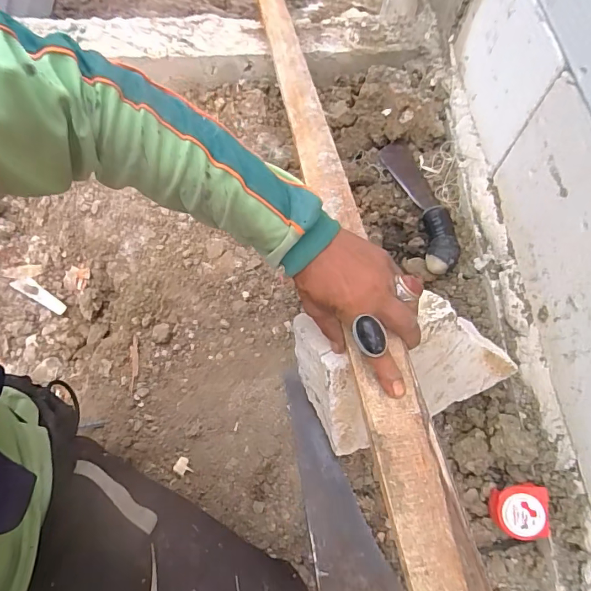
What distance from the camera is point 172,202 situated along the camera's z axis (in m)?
0.410

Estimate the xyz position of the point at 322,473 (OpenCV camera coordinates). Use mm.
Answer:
(38, 258, 594)

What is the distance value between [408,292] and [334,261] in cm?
7.6

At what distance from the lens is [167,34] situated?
0.951 metres

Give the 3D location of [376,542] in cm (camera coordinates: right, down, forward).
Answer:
(10.9, 33.8, 55.8)

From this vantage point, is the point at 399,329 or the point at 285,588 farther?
the point at 285,588

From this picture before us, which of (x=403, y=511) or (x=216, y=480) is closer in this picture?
(x=403, y=511)

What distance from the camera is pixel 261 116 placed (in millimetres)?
971

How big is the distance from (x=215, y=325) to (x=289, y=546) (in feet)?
1.157

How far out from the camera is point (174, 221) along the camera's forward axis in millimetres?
848

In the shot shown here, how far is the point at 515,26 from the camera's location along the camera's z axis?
69.2cm

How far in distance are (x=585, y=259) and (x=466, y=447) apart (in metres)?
0.281

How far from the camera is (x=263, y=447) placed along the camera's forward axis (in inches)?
24.18

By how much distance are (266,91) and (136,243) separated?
0.455 m

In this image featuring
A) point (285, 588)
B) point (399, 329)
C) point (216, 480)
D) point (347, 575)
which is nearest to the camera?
point (399, 329)

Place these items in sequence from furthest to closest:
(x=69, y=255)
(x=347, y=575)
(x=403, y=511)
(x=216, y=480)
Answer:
(x=69, y=255) > (x=216, y=480) > (x=347, y=575) > (x=403, y=511)

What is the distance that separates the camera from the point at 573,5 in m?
0.570

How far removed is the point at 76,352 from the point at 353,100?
0.803m

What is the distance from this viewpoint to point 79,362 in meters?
0.789

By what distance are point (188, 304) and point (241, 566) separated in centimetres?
42.1

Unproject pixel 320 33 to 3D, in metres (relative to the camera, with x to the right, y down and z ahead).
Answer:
(0.053, -0.582, 0.983)

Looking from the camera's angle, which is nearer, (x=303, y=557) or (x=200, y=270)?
(x=303, y=557)

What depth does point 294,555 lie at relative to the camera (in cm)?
56.2
